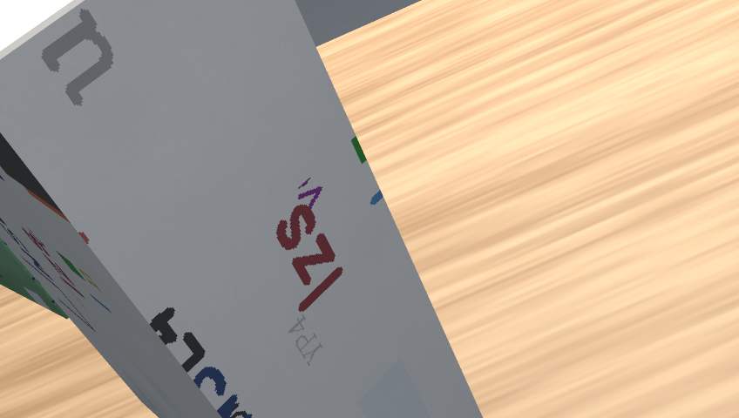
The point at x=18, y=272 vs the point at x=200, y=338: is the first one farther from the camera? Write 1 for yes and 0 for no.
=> 1
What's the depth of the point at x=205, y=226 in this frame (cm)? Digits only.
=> 17.7
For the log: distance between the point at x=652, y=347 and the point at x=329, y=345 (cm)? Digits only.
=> 13.7
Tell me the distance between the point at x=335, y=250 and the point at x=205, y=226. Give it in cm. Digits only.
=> 3.7
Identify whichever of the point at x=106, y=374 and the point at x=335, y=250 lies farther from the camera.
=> point at x=106, y=374
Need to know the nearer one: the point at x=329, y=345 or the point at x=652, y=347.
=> point at x=329, y=345
